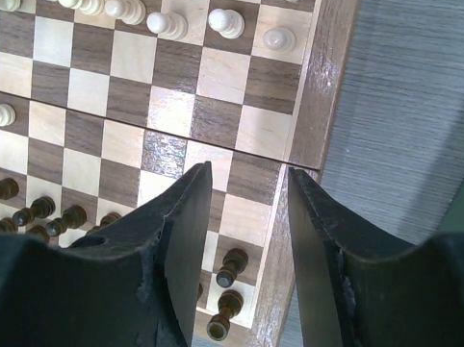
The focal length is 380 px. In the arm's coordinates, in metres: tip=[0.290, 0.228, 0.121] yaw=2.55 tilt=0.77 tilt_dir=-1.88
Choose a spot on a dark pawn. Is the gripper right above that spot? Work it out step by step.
Dark pawn: at (235, 260)
Spot straight below the gripper: (285, 143)
Offset right in the picture ≈ -0.029 m
Offset up in the picture ≈ -0.076 m
Picture right, in the arm's axes = (cos(yaw), sin(yaw)) = (cos(2.55), sin(2.55)) = (-0.830, 0.558)
Picture up, in the arm's axes = (-sin(yaw), cos(yaw)) = (-0.558, -0.830)
Move = offset right × picture right + offset up × picture up = -0.029 × (-0.830, 0.558) + (-0.076) × (-0.558, -0.830) = (0.066, 0.047) m
New position = tip + move = (0.290, 0.228) + (0.066, 0.047) = (0.356, 0.275) m
Length of the move = √(0.066² + 0.047²) = 0.081 m
Lined up (within 0.02 m)? 0.081 ≥ 0.02, so no
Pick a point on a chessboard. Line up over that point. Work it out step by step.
Chessboard: at (121, 102)
Spot straight below the gripper: (285, 143)
Offset right in the picture ≈ -0.108 m
Offset up in the picture ≈ 0.023 m
Picture right, in the arm's axes = (cos(yaw), sin(yaw)) = (cos(2.55), sin(2.55)) = (-0.830, 0.558)
Picture up, in the arm's axes = (-sin(yaw), cos(yaw)) = (-0.558, -0.830)
Move = offset right × picture right + offset up × picture up = -0.108 × (-0.830, 0.558) + 0.023 × (-0.558, -0.830) = (0.077, -0.079) m
New position = tip + move = (0.290, 0.228) + (0.077, -0.079) = (0.367, 0.149) m
Length of the move = √(0.077² + (-0.079)²) = 0.110 m
Lined up before moving (within 0.02 m)? 0.110 ≥ 0.02, so no
